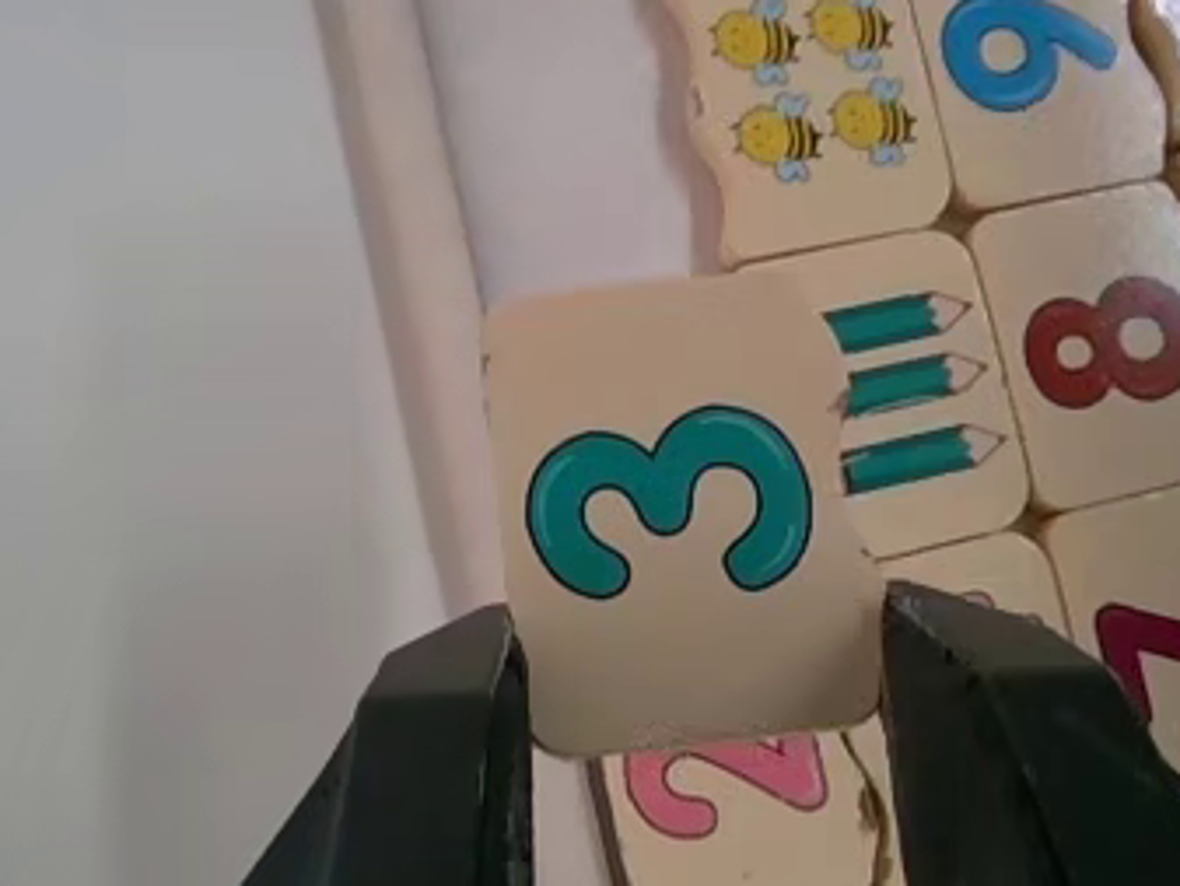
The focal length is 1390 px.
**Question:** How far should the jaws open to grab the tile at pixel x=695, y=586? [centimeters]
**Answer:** Just about 2.4cm.

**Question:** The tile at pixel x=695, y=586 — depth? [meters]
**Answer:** 0.097m.

